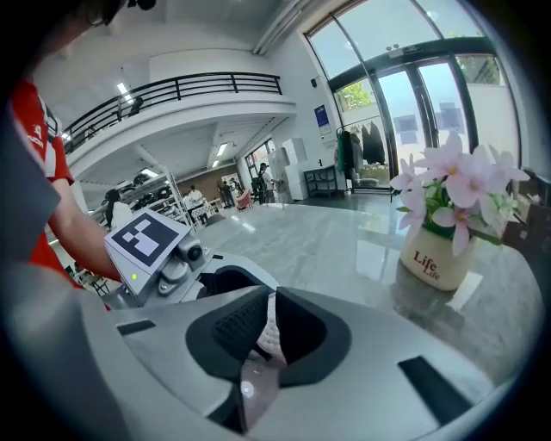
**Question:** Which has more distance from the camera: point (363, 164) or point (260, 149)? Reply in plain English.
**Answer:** Point (260, 149) is further.

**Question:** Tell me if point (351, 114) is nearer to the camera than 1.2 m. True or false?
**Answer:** False

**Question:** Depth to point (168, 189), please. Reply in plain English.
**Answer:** It's roughly 2.15 m from the lens.

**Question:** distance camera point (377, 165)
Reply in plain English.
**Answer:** The camera is 2.30 m from point (377, 165).

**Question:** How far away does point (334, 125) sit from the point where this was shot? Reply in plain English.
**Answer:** Depth: 2.40 m.

